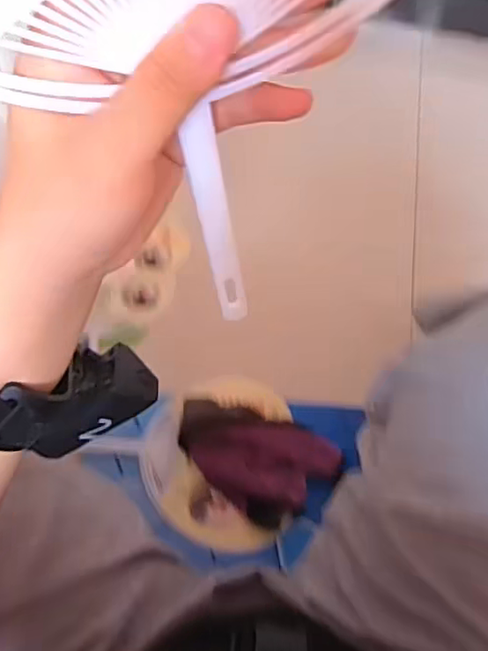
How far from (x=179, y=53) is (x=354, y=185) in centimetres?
87.2

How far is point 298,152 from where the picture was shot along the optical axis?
1.004 m

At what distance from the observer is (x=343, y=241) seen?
1038 mm

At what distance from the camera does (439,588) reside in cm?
38.5

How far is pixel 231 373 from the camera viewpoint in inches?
42.77

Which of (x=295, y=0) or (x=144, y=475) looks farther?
(x=144, y=475)

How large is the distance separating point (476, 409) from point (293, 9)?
0.280m

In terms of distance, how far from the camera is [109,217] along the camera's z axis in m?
0.197

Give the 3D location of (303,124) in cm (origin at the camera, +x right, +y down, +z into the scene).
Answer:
(9.7, -32.7, 98.4)

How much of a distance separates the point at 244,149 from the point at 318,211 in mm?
164

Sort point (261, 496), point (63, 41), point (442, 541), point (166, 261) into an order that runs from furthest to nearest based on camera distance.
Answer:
1. point (166, 261)
2. point (261, 496)
3. point (442, 541)
4. point (63, 41)

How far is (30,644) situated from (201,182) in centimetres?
39.5

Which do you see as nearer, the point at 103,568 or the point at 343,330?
the point at 103,568

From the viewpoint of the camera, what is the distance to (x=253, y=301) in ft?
3.535

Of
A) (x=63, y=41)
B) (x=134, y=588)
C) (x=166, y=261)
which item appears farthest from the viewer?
(x=166, y=261)

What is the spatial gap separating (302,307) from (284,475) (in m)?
0.414

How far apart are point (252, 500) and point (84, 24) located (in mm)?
619

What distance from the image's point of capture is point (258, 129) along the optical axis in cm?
98.4

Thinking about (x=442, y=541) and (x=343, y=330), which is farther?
(x=343, y=330)

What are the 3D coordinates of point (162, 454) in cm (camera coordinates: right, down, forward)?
(-10.2, 16.2, 74.4)

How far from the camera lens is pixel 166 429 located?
0.765m

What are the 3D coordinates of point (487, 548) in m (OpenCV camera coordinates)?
(0.151, 0.138, 0.369)

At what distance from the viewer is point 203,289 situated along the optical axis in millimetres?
1046
